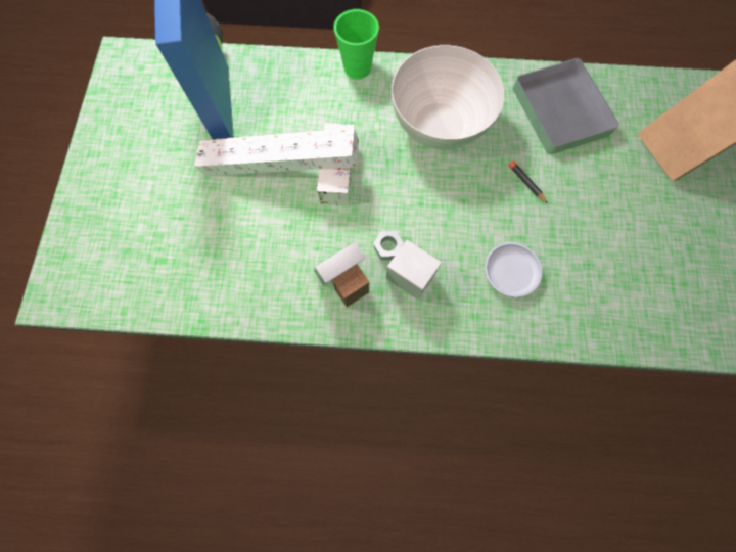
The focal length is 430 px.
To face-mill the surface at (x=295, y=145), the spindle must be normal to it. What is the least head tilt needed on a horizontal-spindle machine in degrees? 77
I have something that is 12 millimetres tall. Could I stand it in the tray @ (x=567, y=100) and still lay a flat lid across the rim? Yes.
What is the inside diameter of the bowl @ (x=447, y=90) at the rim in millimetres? 164
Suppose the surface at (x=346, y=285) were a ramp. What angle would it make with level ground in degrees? 0
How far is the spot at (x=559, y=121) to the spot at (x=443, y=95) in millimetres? 198
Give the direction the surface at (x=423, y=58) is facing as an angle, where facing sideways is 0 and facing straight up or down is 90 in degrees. 10
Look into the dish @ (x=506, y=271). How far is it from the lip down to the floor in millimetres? 11
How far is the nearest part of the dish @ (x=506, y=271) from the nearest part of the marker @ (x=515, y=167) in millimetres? 87
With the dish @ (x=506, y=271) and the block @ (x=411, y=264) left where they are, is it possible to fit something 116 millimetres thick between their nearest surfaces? No.
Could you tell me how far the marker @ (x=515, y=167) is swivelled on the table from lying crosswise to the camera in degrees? 55
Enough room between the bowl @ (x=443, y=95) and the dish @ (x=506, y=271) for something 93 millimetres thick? Yes.
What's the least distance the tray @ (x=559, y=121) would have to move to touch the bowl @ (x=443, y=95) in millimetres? 73
